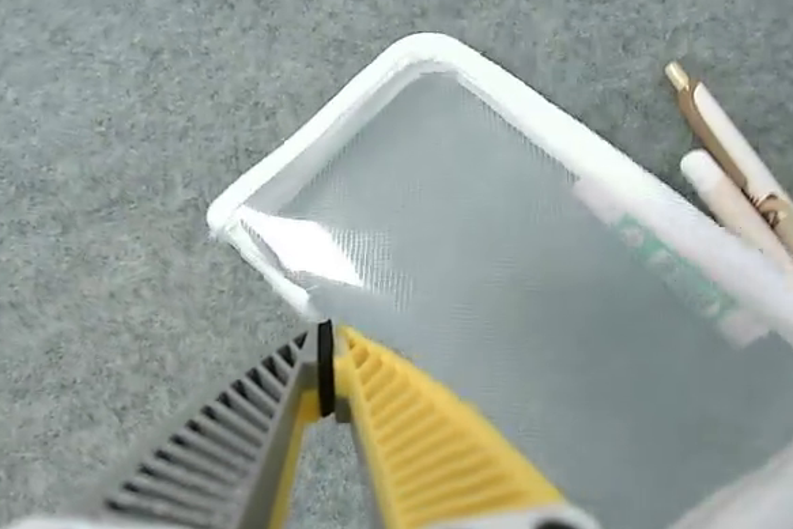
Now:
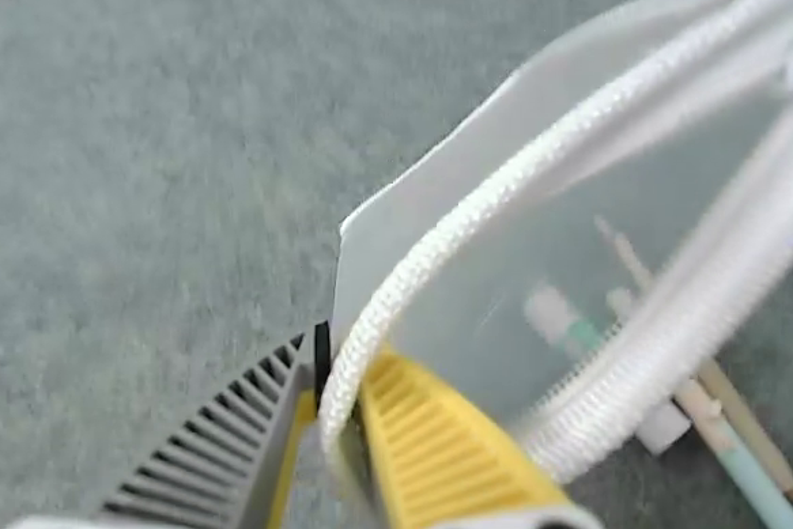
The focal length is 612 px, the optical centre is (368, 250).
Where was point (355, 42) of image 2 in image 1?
out of view
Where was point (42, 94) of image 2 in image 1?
out of view
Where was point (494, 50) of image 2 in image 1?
out of view
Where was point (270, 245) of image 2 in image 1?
[269, 124]
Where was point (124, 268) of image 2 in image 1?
[107, 160]
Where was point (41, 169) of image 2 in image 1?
[3, 53]
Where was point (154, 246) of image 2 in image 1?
[138, 133]
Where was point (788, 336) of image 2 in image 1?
out of view
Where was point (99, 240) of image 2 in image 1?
[76, 129]
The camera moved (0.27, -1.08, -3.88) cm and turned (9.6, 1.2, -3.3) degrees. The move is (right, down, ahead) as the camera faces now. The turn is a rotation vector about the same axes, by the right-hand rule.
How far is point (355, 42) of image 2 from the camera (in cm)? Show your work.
In image 1: out of view, so can't triangulate
Depth by eye ≈ 40.3 cm
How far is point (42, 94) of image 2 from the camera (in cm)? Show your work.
In image 1: out of view, so can't triangulate
Depth by eye ≈ 40.9 cm
